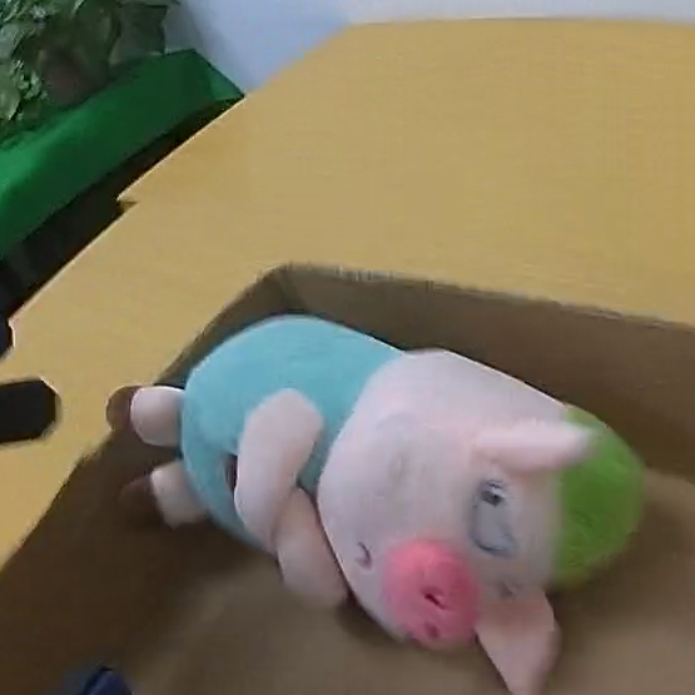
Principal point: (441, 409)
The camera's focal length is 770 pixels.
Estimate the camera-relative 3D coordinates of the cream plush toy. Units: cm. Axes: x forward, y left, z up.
(24.5, 0.4, -1.6)
